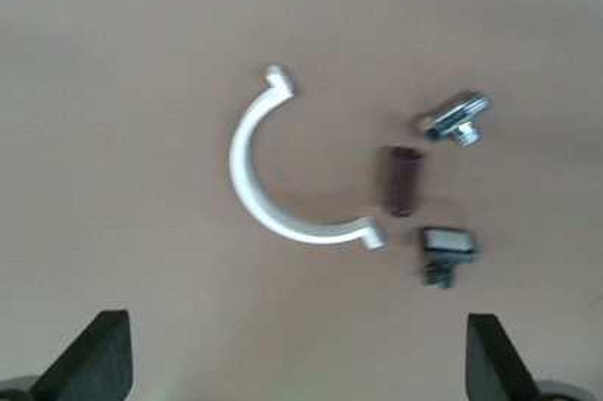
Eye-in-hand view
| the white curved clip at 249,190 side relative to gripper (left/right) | Left |
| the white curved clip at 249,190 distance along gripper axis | 37.7 centimeters |
